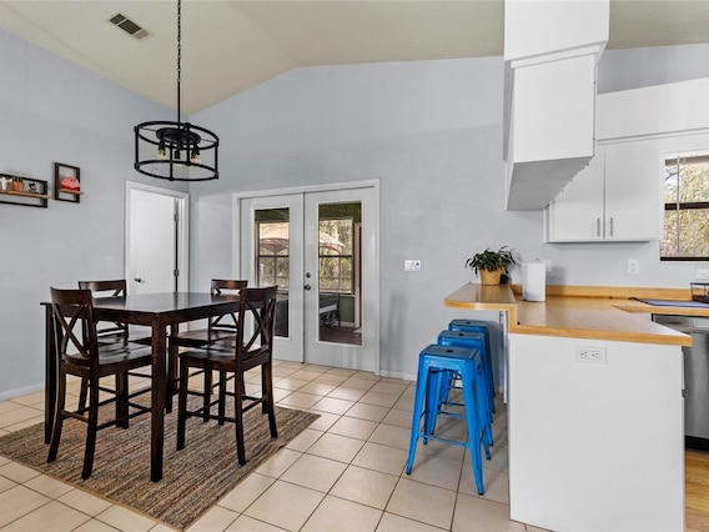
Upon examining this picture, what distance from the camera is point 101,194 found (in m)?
4.06

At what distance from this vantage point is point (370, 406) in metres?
3.29

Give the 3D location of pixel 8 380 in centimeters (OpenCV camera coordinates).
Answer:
(-301, 99, 330)

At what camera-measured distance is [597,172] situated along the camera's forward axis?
3.12 metres

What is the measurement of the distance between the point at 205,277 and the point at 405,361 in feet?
9.16

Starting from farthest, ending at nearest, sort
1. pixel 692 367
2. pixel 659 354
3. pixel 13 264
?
1. pixel 13 264
2. pixel 692 367
3. pixel 659 354

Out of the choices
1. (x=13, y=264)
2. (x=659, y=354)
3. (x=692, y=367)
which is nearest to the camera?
(x=659, y=354)

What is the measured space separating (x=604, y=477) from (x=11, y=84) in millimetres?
5010

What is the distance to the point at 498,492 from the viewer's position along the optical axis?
2145mm

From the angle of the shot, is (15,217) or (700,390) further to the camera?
(15,217)

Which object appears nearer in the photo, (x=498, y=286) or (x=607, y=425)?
(x=607, y=425)

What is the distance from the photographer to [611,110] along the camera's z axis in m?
3.06

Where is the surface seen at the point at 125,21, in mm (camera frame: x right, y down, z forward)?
(-1953, -2078, 3272)

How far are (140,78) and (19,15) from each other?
1121mm

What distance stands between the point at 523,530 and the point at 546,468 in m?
0.30

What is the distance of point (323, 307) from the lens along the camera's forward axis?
14.7 ft

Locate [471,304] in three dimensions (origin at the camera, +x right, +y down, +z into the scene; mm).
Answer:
(608, 199, 2082)

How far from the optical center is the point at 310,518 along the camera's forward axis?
6.23ft

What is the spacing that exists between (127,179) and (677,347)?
488cm

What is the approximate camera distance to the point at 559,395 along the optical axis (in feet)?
6.12

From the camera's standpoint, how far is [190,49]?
378 centimetres

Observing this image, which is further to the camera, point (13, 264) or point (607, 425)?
point (13, 264)

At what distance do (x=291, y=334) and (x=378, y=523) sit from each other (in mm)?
2927
